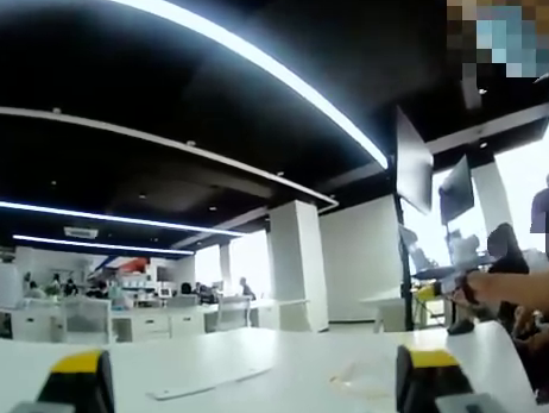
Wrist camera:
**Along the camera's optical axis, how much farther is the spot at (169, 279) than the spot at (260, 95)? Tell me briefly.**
Looks like 2.99 metres.

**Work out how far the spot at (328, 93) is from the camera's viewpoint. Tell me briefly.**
Around 2.78 metres.

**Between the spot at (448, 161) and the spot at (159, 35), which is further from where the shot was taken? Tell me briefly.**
I'd go with the spot at (448, 161).

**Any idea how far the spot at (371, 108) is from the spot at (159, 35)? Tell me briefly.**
Best guess: 2.70 metres.

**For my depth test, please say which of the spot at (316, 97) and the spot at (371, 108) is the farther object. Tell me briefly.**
The spot at (371, 108) is further.

